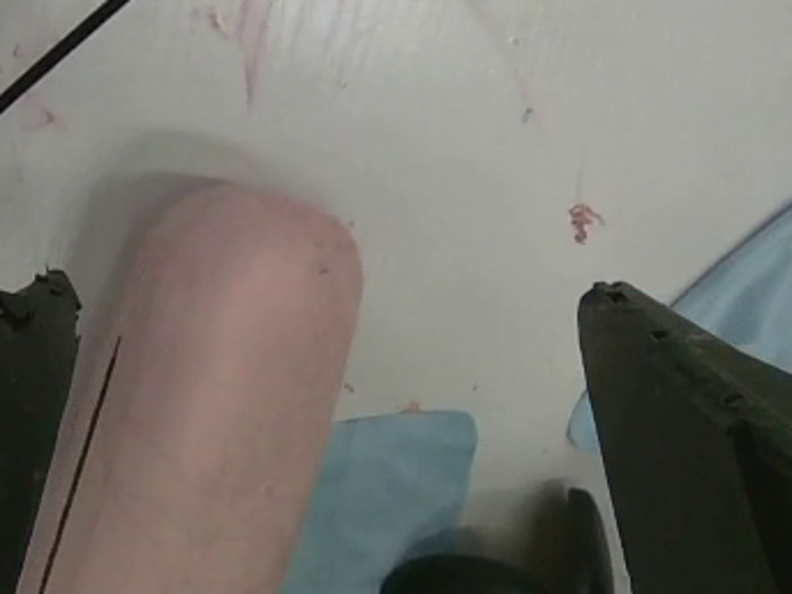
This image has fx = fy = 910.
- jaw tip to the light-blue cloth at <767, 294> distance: 30 cm
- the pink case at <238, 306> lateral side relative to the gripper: left
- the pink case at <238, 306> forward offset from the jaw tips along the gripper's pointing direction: 3 cm
